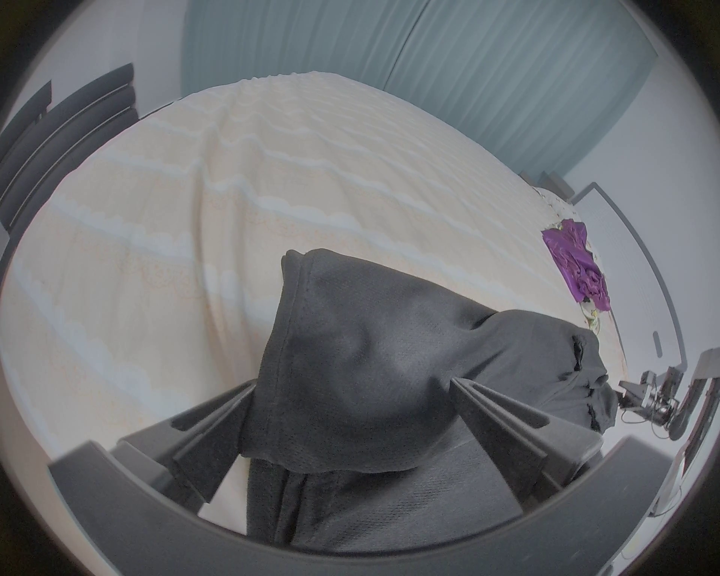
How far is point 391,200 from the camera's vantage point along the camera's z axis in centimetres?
18.1

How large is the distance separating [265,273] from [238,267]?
0.016m

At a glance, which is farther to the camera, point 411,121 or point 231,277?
point 411,121

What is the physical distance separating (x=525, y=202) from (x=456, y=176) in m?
0.493

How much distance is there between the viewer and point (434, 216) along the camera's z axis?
0.646 ft

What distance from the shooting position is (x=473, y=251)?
0.194 m

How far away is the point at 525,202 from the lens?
0.534 meters

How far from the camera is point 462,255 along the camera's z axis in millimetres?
182

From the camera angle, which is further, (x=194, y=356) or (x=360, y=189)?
(x=360, y=189)

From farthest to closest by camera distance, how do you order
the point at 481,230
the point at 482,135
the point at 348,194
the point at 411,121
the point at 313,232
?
the point at 482,135 > the point at 411,121 > the point at 481,230 > the point at 348,194 > the point at 313,232

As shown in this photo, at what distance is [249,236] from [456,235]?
197 millimetres

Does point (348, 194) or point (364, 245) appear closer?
point (364, 245)

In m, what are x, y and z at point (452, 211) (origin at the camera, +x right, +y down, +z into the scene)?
(0.117, -0.096, 0.220)

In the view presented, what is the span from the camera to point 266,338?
86 mm

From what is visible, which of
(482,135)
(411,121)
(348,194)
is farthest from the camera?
(482,135)

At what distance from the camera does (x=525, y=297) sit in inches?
7.90

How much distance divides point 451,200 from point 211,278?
276 millimetres

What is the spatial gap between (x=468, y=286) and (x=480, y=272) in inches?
1.43

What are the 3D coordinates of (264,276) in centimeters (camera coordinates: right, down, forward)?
(-5.1, -0.6, 9.9)

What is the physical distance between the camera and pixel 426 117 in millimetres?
659

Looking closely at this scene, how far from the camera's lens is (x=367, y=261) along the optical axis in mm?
123

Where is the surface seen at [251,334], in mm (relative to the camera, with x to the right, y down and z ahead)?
(-51, 22, 84)

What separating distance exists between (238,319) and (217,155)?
15.2 cm
